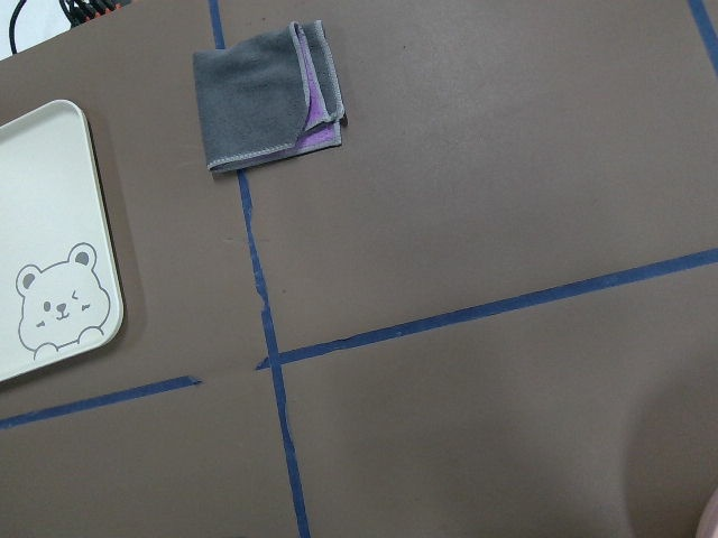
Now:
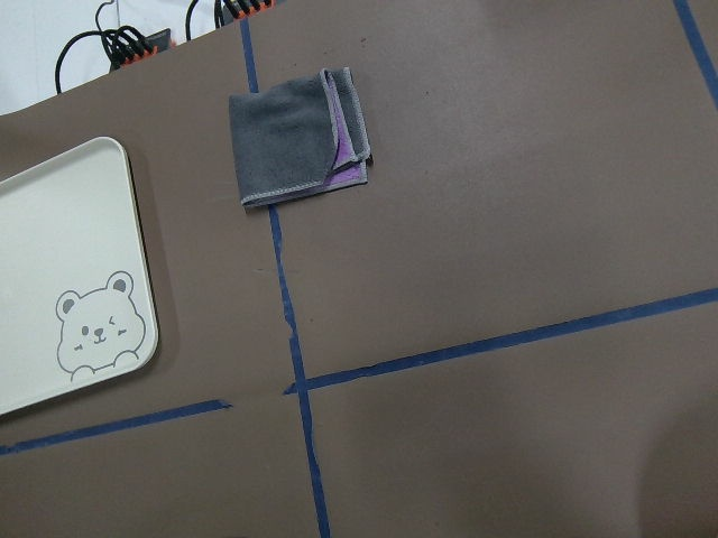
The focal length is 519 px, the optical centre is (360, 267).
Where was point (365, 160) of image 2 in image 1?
[338, 121]
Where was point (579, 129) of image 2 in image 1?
[565, 84]
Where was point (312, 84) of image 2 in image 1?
[281, 39]
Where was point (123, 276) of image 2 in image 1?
[86, 248]
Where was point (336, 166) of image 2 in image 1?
[307, 127]
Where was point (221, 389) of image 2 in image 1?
[191, 365]
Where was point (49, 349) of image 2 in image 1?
[10, 326]
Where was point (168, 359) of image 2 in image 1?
[135, 334]
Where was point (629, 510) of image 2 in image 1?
[615, 482]
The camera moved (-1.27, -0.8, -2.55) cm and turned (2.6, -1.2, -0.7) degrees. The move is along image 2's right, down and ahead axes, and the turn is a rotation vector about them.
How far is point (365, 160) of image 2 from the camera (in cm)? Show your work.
In image 1: (338, 121)
Lens distortion: small
With the camera's turn undone = (338, 121) rotated by (-2.6, 1.2, 0.7) degrees = (351, 146)
Parallax in x = 351 - 365 = -14 px
Pixels from centre = 351 - 360 = -9 px
Depth = (focal length * move right - pixels from centre * move ahead) / parallax = (519 * (-1.27) - (-9) * (-2.55)) / (-14) = (-659.13 - 22.95) / (-14) = -682.08 / (-14) = 48.7 cm
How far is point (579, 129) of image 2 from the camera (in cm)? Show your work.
In image 1: (565, 84)
Lens distortion: small
With the camera's turn undone = (565, 84) rotated by (-2.6, 1.2, 0.7) degrees = (577, 111)
Parallax in y = 111 - 129 = -18 px
Pixels from centre = 111 - 267 = -156 px
Depth = (focal length * move down - pixels from centre * move ahead) / parallax = (519 * (-0.8) - (-156) * (-2.55)) / (-18) = (-415.2 - 397.8) / (-18) = -813 / (-18) = 45.2 cm
